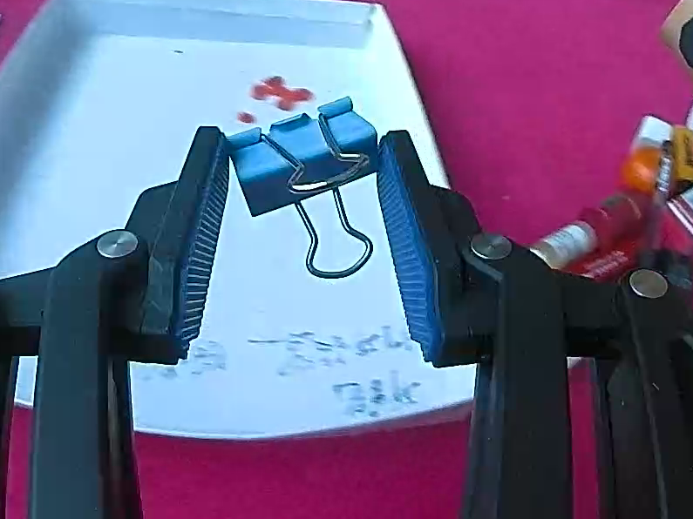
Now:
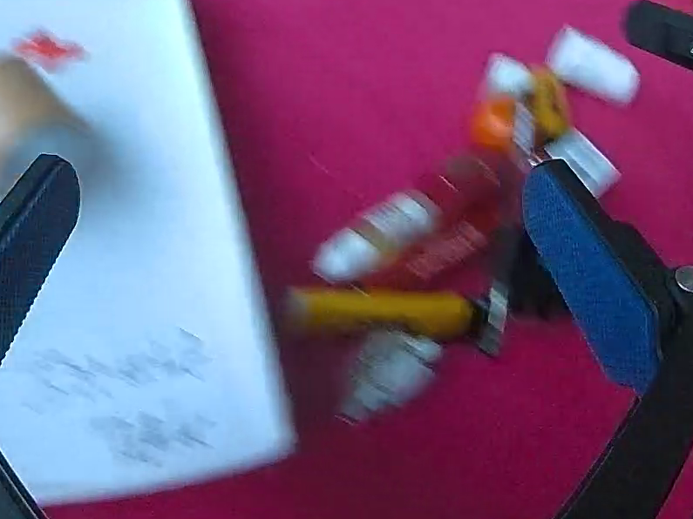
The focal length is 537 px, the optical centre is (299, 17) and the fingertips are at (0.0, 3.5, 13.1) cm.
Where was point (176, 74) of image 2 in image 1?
[394, 118]
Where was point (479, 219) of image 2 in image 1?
[626, 246]
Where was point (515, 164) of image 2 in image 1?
[656, 203]
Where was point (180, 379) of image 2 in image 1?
[396, 351]
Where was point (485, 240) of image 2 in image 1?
[629, 262]
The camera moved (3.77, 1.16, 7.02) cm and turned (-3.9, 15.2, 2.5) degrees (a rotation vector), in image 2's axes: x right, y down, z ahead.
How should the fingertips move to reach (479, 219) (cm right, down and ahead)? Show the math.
In image 1: (626, 246)
Lens distortion: too large to triangulate
Estimated depth: about 22.8 cm
Right of the camera: about 8.4 cm
Down from the camera: about 9.5 cm
From the fingertips = (right, down, depth) - fingertips = (8.4, 9.5, 22.8) - (0.0, 3.5, 13.1) = (8.4, 6.0, 9.7) cm
Is that point where the fingertips would close? no
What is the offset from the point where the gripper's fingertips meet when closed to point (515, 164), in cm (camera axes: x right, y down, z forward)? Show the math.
In image 1: (656, 203)
Lens distortion: too large to triangulate
Estimated depth: about 24.0 cm
Right of the camera: about 10.6 cm
Down from the camera: about 7.2 cm
From the fingertips = (right, down, depth) - fingertips = (10.6, 7.2, 24.0) - (0.0, 3.5, 13.1) = (10.6, 3.7, 10.9) cm
Is that point where the fingertips would close? no
